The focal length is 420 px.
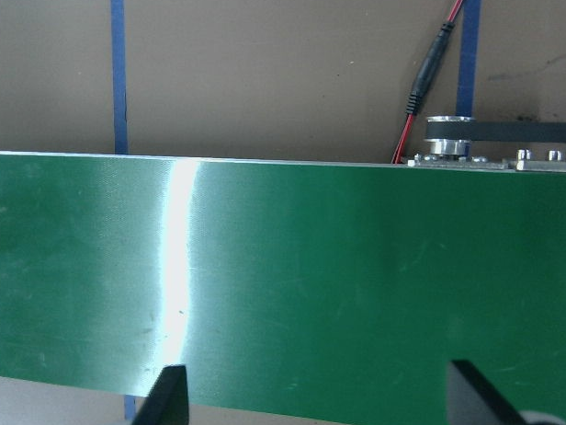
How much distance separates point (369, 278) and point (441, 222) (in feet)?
0.159

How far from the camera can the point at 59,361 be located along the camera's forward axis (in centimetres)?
27.6

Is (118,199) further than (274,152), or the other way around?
(274,152)

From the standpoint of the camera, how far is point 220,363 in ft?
0.841

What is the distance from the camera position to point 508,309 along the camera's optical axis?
224 millimetres

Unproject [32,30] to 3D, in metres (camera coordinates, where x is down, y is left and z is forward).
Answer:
(-0.137, 0.189, 0.319)

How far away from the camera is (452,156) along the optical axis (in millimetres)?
244

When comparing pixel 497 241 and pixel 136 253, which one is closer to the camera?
pixel 497 241

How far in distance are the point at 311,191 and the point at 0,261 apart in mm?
207

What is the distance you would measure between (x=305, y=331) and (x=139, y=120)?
19.4 cm

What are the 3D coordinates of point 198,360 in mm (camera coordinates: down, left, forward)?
(90, 52, 259)

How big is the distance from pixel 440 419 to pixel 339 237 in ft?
0.385

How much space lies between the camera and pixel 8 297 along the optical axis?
276 mm

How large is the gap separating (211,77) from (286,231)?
0.438 feet

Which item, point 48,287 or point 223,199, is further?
point 48,287

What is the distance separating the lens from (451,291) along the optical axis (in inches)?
8.96

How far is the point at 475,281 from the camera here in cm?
22.5

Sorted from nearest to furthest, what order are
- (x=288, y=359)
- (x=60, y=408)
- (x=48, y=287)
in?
1. (x=288, y=359)
2. (x=48, y=287)
3. (x=60, y=408)

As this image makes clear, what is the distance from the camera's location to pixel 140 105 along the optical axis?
1.028ft

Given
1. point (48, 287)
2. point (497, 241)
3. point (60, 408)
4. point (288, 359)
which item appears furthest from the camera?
point (60, 408)

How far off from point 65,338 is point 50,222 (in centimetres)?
7.5

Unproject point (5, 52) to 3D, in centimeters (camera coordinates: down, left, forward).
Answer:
(-12.3, 21.4, 32.6)

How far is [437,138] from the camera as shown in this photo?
0.241 m
